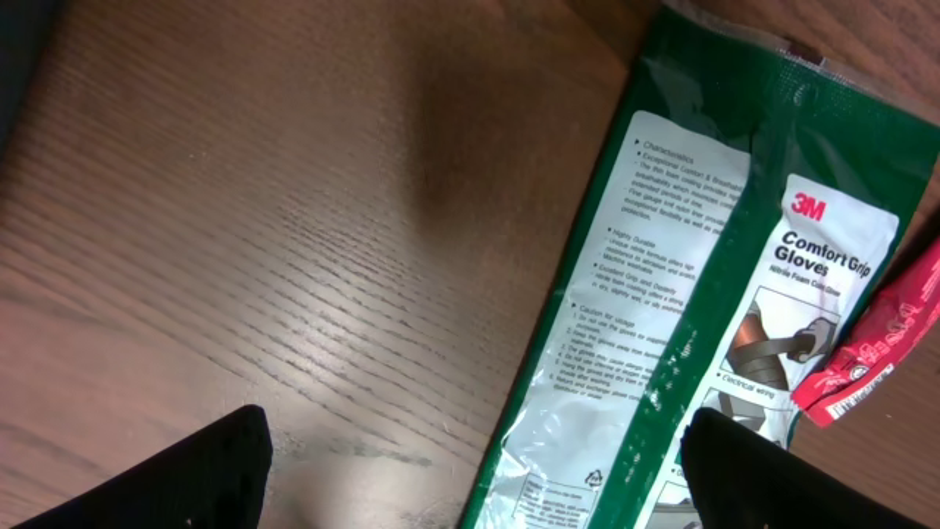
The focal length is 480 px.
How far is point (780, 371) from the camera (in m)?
0.203
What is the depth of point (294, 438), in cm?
21.3
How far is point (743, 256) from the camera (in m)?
0.192
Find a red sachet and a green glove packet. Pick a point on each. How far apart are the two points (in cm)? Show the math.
Red sachet: pixel (874, 331), depth: about 20.3 cm
Green glove packet: pixel (691, 296), depth: about 19.5 cm
Difference in the image plane: about 8.4 cm
Depth difference = 20.3 - 19.5 = 0.8 cm
Straight-line distance = sqrt(difference in the image plane^2 + depth difference^2) = sqrt(8.4^2 + 0.8^2) = 8.4 cm
